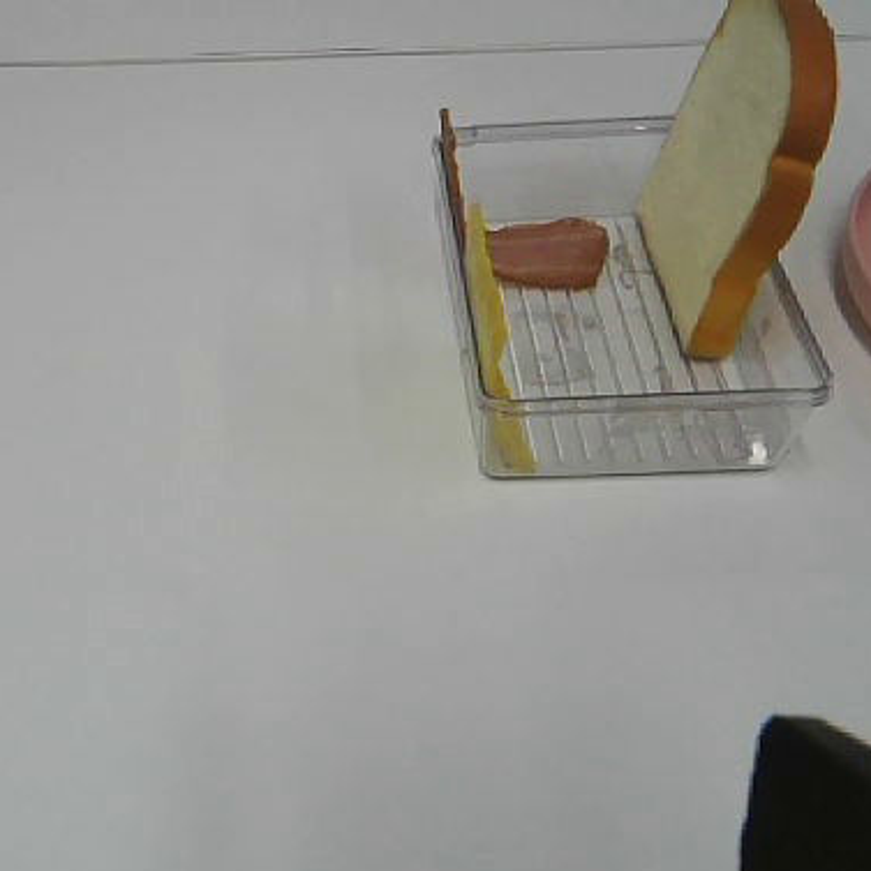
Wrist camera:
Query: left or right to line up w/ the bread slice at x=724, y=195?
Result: right
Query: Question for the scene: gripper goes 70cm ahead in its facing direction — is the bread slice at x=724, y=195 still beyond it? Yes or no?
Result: no
